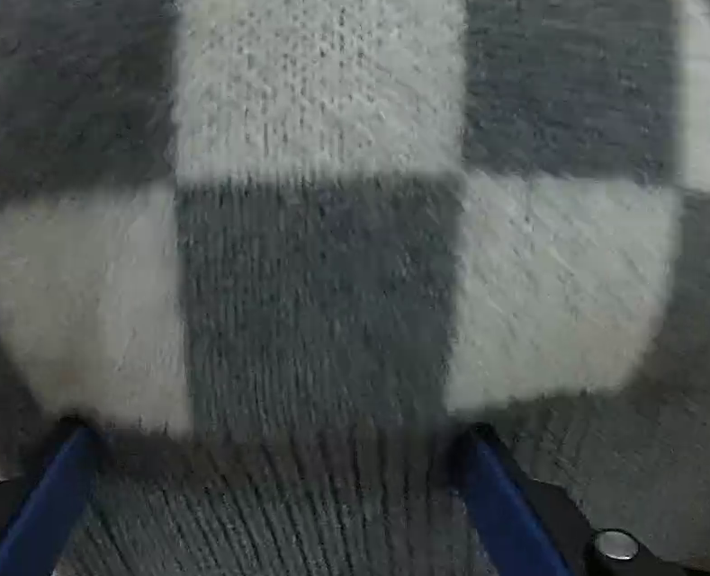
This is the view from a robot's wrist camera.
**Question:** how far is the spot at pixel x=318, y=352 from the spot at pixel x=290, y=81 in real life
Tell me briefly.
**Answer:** Around 2.3 inches.

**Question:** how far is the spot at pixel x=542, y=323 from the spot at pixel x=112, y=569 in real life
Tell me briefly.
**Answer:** Around 5.5 inches.

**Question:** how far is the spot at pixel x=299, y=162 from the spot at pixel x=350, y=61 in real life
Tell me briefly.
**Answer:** Around 0.9 inches.

